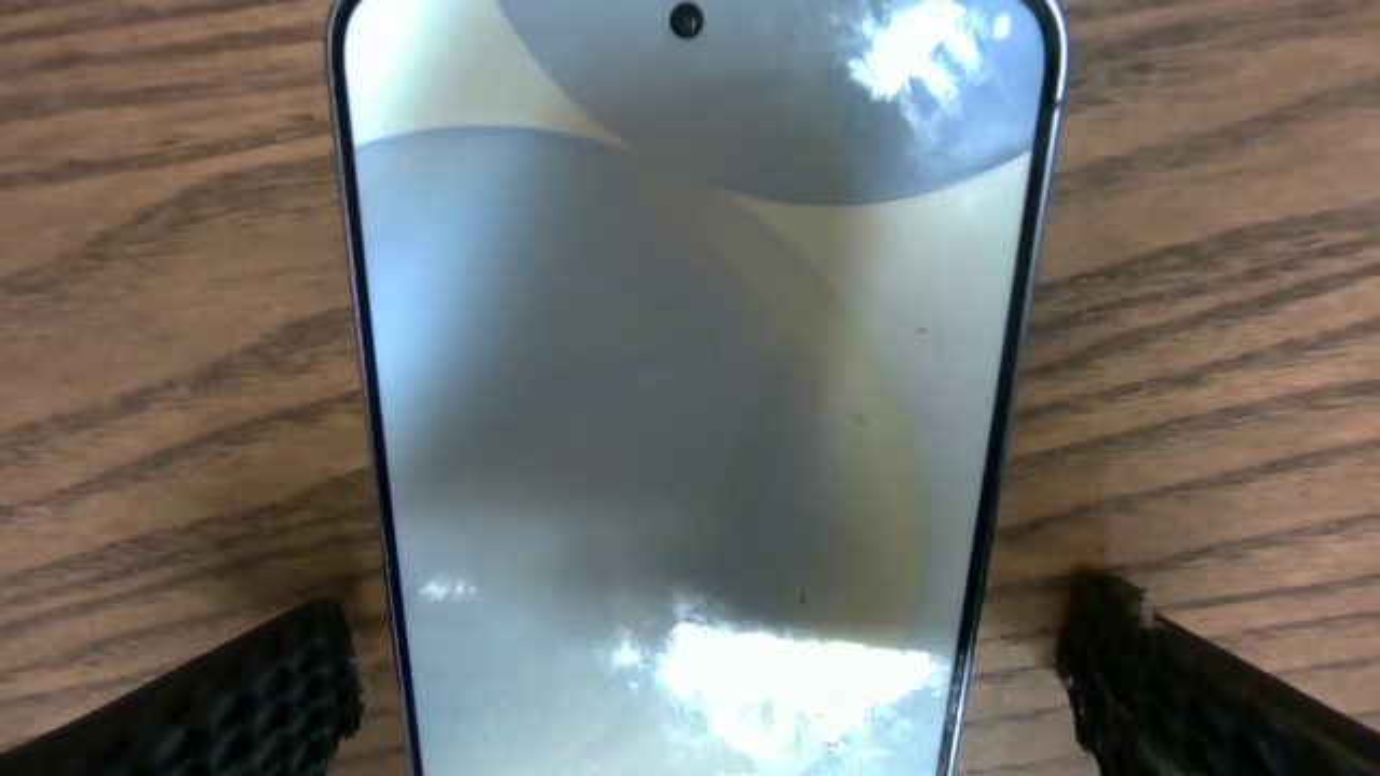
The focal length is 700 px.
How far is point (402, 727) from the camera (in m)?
0.107
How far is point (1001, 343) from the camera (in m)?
0.077
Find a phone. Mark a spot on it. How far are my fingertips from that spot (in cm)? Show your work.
Where the fingertips would meet: at (684, 637), depth ≈ 9.5 cm
Phone: at (697, 197), depth ≈ 7.4 cm
Ahead = object depth - fingertip depth = 7.4 - 9.5 = -2.1 cm
Right of the fingertips ≈ 0.2 cm
Down from the fingertips ≈ -5.4 cm
Distance = √(ahead² + right² + down²) = √((-2.1)² + 0.2² + (-5.4)²) = 5.8 cm
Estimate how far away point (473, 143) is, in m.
0.073
